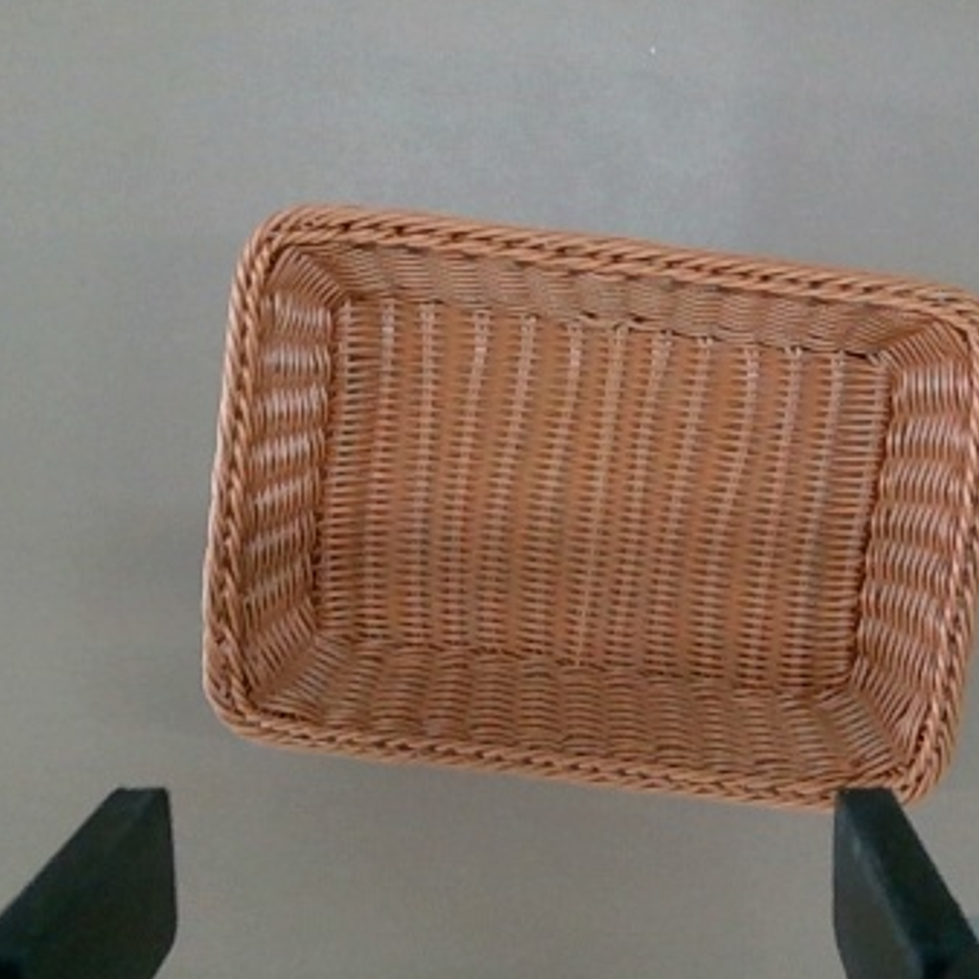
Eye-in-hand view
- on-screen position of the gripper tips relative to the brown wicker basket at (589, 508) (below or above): below
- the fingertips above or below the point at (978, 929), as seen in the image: above
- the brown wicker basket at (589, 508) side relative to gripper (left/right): right
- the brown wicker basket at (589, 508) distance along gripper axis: 39.2 centimeters
